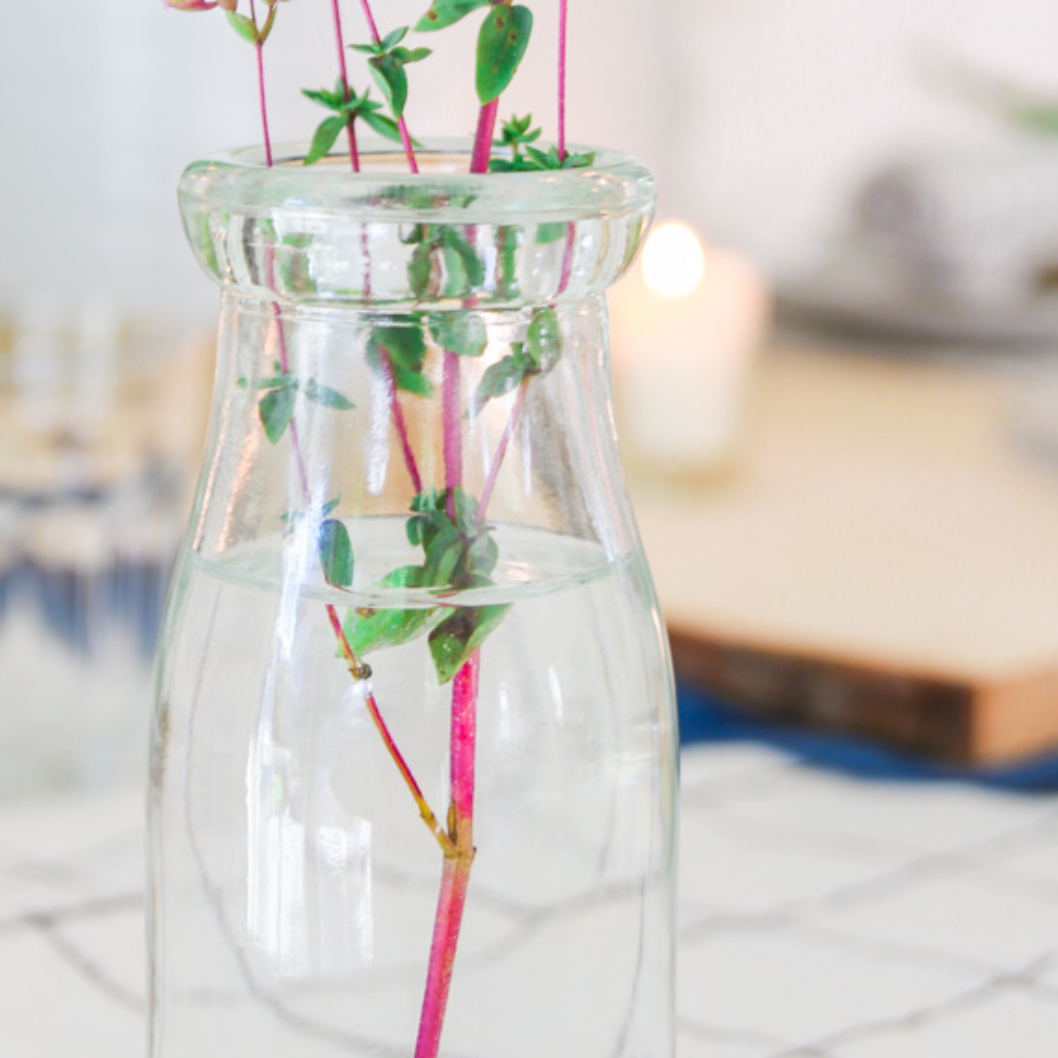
- Q: distance between the lit candle at (687, 352) and the glass vase rim at (415, 190)?
[a] 70 cm
[b] 233 cm
[c] 39 cm
[d] 128 cm
- c
- depth of point (820, 714)
[a] 125 cm
[b] 236 cm
[c] 67 cm
[d] 35 cm
- c
- what is distance of the pink flower stem at (437, 986) to the camera
[a] 11 cm
[b] 22 cm
[c] 44 cm
- c
